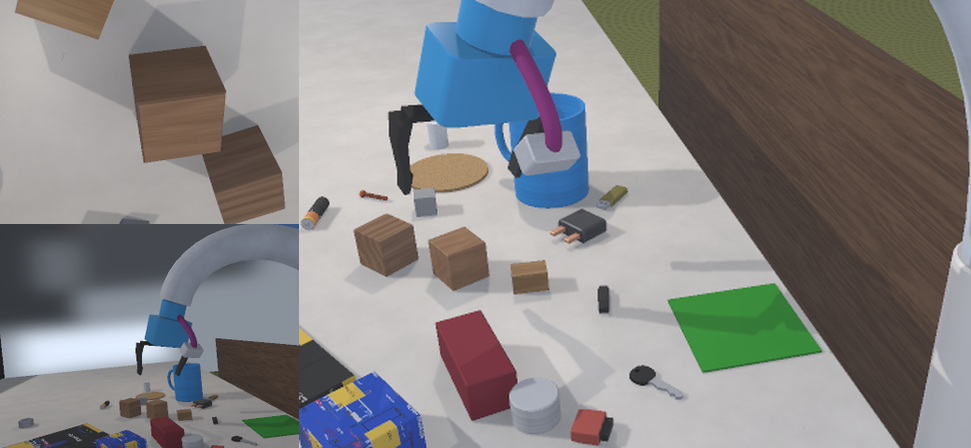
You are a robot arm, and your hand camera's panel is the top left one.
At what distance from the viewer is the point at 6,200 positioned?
251 mm

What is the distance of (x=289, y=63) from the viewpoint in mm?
205

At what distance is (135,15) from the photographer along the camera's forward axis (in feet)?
0.572

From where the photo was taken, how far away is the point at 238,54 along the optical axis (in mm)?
196
